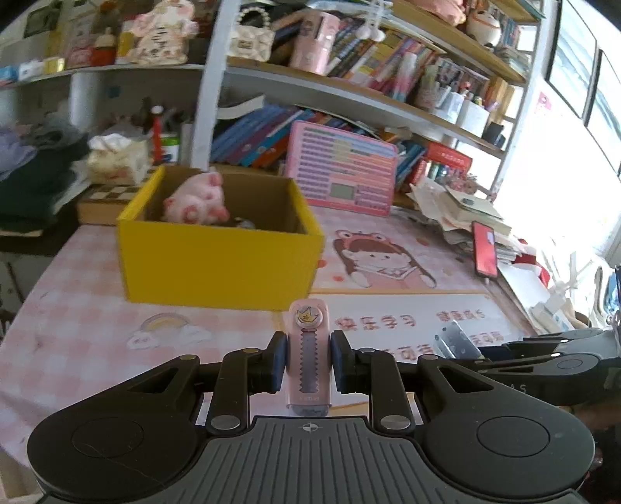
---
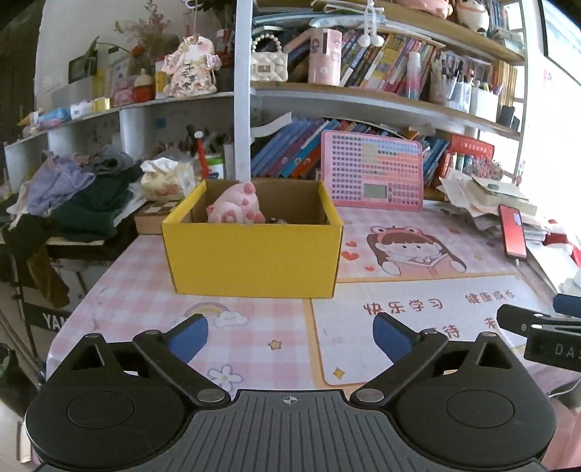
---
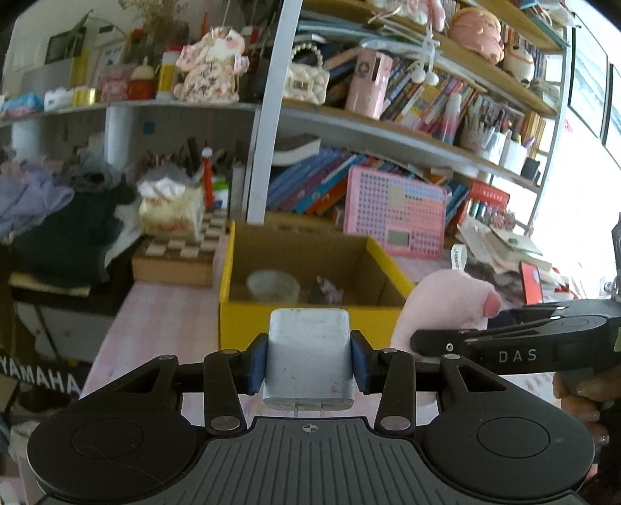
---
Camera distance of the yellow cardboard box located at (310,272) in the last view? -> 50.1 cm, roughly.
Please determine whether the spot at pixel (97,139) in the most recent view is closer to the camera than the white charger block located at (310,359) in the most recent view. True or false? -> false
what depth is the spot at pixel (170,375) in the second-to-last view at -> Close to 6.5 cm.
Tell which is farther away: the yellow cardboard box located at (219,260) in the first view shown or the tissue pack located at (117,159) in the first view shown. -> The farther one is the tissue pack.
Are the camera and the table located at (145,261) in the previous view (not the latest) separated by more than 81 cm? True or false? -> false
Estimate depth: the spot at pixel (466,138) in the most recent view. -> Close to 70.9 cm.
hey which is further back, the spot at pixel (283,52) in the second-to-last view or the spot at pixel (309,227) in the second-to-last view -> The spot at pixel (283,52) in the second-to-last view.
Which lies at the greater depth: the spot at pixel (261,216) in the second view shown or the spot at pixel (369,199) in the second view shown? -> The spot at pixel (369,199) in the second view shown, I'd say.
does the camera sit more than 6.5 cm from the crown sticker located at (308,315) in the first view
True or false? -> true
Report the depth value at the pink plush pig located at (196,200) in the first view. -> Roughly 38.3 cm from the viewpoint.
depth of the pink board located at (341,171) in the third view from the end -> Roughly 73.7 cm.
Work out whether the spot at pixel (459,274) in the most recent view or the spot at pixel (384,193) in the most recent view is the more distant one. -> Farther: the spot at pixel (384,193) in the most recent view
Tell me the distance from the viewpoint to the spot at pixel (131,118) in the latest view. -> About 64.1 cm.
